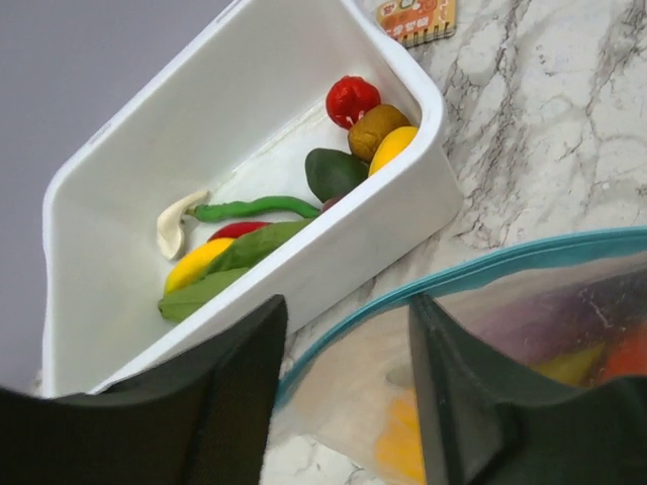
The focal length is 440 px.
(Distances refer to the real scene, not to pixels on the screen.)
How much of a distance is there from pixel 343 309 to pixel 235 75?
0.292 meters

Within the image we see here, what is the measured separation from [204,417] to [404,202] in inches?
10.45

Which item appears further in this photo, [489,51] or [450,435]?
[489,51]

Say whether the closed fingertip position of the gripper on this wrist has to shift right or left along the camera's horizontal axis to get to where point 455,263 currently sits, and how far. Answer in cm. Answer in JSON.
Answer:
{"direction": "right", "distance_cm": 11.2}

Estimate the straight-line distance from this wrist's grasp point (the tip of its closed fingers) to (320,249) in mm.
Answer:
172

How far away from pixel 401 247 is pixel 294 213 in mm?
159

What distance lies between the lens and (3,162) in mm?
589

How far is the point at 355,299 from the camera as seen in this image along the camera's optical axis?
436 mm

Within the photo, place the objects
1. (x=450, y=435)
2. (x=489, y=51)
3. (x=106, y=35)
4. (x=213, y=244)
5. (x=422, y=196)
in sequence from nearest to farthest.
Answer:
(x=450, y=435), (x=422, y=196), (x=489, y=51), (x=213, y=244), (x=106, y=35)

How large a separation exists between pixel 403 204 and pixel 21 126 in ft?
1.706

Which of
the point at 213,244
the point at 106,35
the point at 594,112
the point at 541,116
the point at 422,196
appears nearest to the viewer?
the point at 422,196

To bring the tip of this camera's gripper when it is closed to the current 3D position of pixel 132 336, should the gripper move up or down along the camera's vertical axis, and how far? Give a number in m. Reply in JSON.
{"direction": "down", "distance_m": 0.084}

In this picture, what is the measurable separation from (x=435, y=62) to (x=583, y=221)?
252 mm

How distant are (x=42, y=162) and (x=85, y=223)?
0.132 meters

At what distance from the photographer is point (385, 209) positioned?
0.316 meters

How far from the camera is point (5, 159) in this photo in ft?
1.933

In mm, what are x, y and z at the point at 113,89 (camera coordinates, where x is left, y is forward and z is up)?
(287, 634, 211)

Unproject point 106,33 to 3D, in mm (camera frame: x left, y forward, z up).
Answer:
(281, 601, 272)

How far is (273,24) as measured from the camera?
47.8cm

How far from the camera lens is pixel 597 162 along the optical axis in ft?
1.138

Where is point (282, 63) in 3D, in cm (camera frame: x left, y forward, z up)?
(4.6, 51.2, 20.6)

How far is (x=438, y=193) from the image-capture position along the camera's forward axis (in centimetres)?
34.4

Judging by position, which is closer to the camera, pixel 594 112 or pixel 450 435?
pixel 450 435

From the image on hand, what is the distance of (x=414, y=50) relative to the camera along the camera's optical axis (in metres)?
0.506

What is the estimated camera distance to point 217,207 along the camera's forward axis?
57.2 cm

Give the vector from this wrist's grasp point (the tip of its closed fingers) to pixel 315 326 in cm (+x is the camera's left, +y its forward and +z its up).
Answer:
(1.5, 30.1, -6.6)

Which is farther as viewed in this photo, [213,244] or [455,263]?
[213,244]
